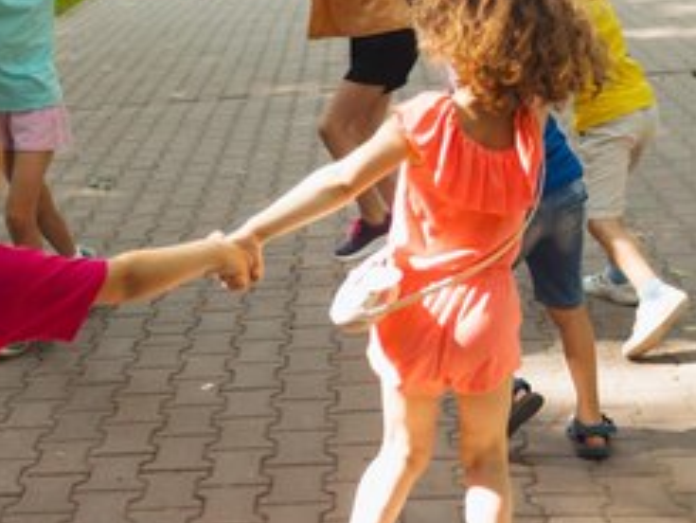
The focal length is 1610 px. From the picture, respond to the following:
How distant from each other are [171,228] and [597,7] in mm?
3478

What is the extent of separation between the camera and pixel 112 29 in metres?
17.0

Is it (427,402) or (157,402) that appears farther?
(157,402)

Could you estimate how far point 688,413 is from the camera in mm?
5319

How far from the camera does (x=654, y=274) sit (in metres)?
6.32

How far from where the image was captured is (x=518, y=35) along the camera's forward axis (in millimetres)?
3352

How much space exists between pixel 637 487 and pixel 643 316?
1108mm

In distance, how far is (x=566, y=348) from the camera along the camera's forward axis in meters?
4.84

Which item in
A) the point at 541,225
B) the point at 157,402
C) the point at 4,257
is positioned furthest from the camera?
the point at 157,402

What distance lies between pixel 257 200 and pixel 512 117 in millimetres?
5250

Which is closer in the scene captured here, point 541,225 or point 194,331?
point 541,225

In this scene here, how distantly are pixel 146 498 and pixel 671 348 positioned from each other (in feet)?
7.06

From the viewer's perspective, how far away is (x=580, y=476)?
15.9 ft

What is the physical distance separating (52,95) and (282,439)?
5.61 ft

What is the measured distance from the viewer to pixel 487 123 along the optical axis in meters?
3.46

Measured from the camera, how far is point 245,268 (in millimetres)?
3110

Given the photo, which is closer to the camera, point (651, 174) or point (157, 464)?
point (157, 464)

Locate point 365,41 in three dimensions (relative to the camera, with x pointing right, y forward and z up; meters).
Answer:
(0.07, 6.95, 0.94)

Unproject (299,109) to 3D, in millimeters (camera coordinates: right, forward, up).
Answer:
(-346, 11442, 1078)

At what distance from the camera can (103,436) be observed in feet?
17.4

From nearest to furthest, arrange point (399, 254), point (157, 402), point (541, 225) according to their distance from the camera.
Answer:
point (399, 254)
point (541, 225)
point (157, 402)

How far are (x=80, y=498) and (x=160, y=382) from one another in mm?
1075

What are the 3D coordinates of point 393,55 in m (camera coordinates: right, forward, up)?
(0.19, 6.97, 0.88)
